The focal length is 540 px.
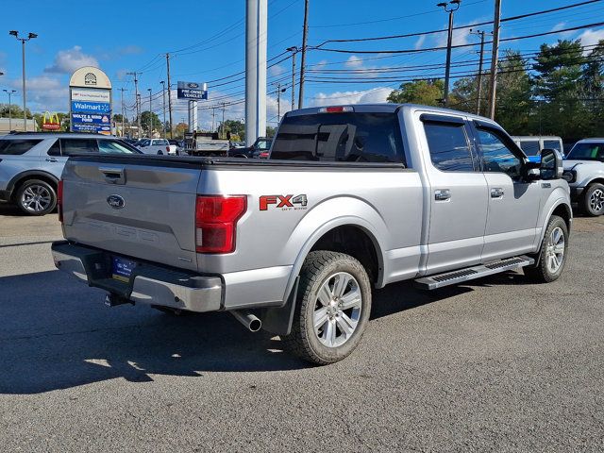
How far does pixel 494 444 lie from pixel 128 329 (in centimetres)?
319

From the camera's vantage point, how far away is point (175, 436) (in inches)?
121

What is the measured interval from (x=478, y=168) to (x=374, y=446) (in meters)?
3.28

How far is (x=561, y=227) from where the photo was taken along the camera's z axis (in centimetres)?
680

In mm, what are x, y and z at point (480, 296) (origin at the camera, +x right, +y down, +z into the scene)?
(2050, 806, 6180)

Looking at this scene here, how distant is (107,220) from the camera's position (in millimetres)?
4023

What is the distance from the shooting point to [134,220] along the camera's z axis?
3770 millimetres

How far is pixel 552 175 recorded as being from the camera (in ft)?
20.1

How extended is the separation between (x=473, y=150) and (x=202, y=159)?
10.2 ft

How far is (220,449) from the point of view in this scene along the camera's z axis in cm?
295

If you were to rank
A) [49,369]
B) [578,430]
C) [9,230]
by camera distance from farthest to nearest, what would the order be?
[9,230] > [49,369] > [578,430]

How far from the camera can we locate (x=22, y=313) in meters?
5.17

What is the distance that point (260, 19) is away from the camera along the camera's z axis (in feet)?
81.8

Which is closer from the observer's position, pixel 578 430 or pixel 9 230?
pixel 578 430

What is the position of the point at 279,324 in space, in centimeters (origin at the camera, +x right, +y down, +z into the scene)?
(-16, 69, 381)

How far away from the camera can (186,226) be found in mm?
3396

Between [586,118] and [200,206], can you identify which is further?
[586,118]

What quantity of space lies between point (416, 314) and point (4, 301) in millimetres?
4234

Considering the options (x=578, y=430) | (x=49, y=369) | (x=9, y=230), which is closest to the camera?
(x=578, y=430)

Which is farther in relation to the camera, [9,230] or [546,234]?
[9,230]

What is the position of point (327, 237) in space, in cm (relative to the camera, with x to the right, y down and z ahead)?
(20, 9, 429)

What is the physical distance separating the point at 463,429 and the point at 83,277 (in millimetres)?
2894

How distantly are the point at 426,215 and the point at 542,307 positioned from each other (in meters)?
2.11
